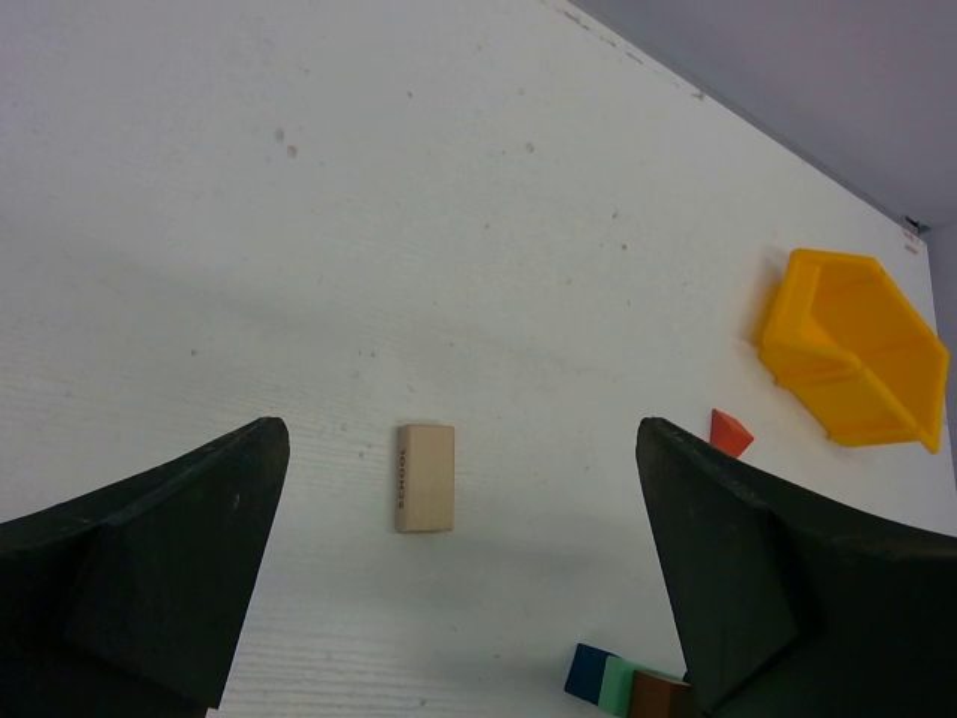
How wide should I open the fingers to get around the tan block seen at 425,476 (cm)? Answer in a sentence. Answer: The width across the tan block seen at 425,476 works out to 3 centimeters.
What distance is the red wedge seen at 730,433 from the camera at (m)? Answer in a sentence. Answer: From the lens, the red wedge seen at 730,433 is about 0.47 meters away.
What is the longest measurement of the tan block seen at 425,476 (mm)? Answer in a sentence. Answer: Based on the photo, the length of the tan block seen at 425,476 is estimated at 60 millimeters.
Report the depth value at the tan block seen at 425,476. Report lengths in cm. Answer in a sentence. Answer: Along the camera's viewing axis, the tan block seen at 425,476 is 33 centimeters out.
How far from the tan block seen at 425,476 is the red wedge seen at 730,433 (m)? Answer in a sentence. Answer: distance from the red wedge seen at 730,433 to the tan block seen at 425,476 is roughly 0.27 meters
